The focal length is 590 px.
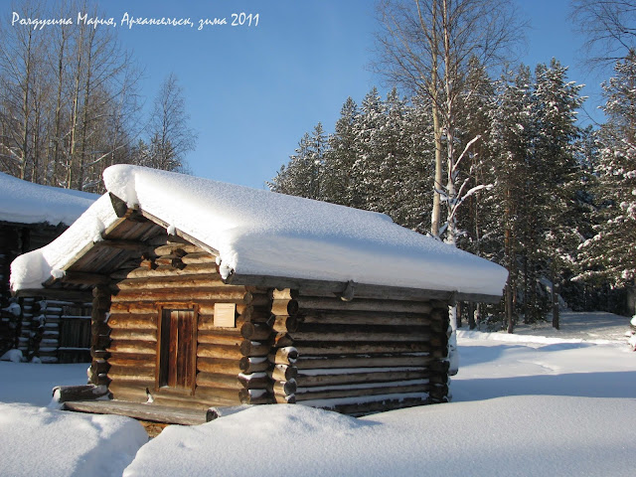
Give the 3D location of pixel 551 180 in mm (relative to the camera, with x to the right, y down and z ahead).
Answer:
(13105, -3269, 33156)

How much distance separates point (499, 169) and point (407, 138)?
7725 millimetres

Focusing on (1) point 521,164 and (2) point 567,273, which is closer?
(1) point 521,164

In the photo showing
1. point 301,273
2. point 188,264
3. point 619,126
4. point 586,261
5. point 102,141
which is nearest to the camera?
point 301,273

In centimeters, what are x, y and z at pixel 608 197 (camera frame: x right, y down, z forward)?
(1407, -200, 2853)

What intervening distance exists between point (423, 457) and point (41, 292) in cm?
768

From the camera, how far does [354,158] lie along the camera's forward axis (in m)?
44.3

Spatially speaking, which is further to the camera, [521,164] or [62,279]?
[521,164]

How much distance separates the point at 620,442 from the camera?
6031mm

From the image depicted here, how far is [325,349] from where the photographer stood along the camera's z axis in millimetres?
8719

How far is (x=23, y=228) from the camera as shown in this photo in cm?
1599

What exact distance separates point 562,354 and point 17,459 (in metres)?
19.9

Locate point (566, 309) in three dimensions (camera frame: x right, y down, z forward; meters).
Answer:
(19.37, 5.53, 45.88)

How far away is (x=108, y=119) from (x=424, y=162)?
19410 mm

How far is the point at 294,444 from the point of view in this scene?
5.59m

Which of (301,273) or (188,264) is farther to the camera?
(188,264)

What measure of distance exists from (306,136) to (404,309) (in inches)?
1795

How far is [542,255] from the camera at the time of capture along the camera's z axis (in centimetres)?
3275

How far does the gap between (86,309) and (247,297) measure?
11.0 m

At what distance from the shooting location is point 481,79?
67.5 feet

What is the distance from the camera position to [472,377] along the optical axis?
15727mm

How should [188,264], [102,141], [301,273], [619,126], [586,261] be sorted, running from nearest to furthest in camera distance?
[301,273] → [188,264] → [619,126] → [586,261] → [102,141]

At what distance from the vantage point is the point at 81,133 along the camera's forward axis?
1190 inches
